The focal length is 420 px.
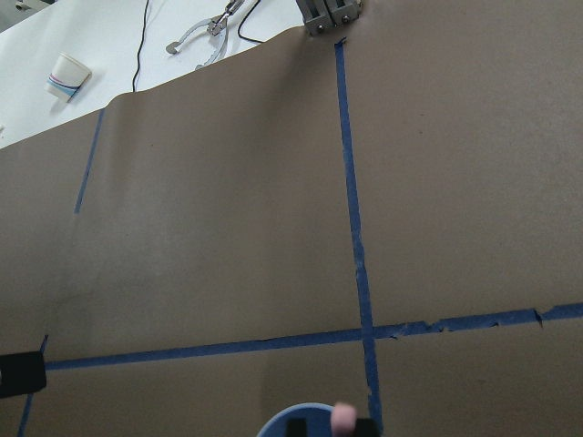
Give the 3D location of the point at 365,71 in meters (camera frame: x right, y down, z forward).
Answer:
(0.082, -0.163, 0.472)

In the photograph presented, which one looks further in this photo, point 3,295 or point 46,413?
point 3,295

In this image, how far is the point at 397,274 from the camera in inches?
14.11

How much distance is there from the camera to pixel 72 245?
56.1 cm

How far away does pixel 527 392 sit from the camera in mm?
285

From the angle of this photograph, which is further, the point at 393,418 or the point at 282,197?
the point at 282,197

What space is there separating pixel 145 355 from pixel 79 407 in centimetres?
9.2

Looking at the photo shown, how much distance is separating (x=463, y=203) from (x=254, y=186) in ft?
0.717

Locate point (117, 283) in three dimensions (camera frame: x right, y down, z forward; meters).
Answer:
(-0.205, 0.078, 0.495)

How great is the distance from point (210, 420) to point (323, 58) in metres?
0.411

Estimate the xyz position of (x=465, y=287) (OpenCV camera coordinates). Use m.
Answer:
(0.136, 0.055, 0.331)

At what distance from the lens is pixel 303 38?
54.0 centimetres

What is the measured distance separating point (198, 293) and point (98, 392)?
5.78 inches

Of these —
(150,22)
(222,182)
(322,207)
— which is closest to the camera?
(322,207)

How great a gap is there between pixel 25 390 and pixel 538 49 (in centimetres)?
48.0

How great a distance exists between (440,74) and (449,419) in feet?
1.045

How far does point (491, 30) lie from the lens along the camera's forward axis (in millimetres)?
424

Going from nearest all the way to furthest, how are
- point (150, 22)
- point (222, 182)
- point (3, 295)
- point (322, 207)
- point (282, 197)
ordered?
point (322, 207), point (282, 197), point (222, 182), point (3, 295), point (150, 22)

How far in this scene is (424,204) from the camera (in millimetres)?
375

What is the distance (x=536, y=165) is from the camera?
348 millimetres

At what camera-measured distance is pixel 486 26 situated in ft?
1.406

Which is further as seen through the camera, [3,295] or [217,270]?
[3,295]

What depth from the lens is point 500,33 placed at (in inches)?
16.45
